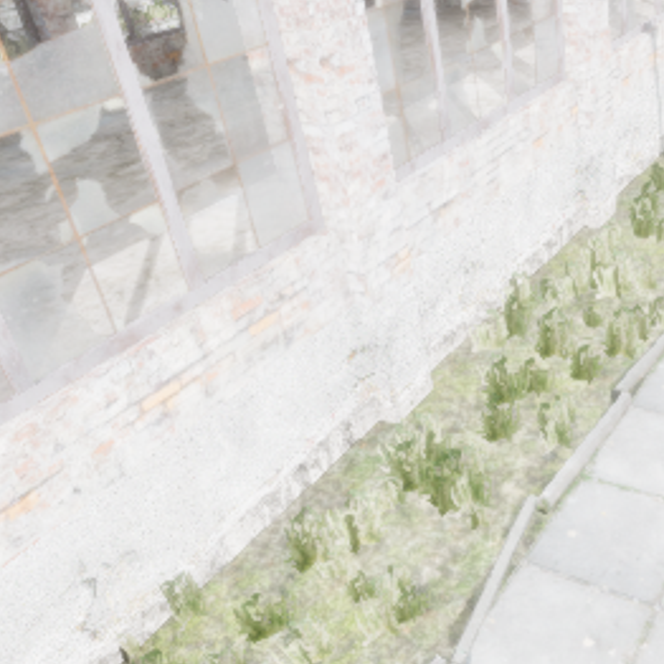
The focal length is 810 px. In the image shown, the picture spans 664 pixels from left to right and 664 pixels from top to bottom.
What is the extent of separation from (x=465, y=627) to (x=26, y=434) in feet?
9.30

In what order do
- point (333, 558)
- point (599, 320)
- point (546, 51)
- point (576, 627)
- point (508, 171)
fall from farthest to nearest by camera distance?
point (546, 51) > point (508, 171) > point (599, 320) > point (333, 558) > point (576, 627)

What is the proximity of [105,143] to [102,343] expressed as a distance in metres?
8.78

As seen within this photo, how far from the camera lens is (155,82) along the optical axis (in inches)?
676

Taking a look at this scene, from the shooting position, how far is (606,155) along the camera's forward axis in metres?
9.89

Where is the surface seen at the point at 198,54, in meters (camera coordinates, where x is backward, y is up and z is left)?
(-18.12, 5.89, 2.61)

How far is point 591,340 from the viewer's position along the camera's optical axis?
25.6 feet

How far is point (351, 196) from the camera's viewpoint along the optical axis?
634 cm

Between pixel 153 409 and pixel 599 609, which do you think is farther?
pixel 153 409

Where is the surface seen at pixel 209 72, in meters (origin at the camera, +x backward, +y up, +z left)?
(-17.24, 5.26, 2.29)

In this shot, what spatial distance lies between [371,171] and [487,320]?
110 inches

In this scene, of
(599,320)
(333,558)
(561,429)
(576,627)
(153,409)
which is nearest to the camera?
(576,627)

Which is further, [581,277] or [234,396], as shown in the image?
[581,277]

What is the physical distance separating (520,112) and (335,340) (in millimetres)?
3537

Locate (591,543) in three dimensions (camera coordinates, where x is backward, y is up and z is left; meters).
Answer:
(-5.54, -1.51, -1.88)

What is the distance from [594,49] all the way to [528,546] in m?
6.18

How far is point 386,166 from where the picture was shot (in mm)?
6599

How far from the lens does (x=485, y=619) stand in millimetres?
5229

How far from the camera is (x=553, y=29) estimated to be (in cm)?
919

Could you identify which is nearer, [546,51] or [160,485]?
[160,485]

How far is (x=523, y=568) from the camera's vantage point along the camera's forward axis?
5509mm

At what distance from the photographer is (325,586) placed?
230 inches

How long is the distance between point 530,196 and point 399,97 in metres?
4.58
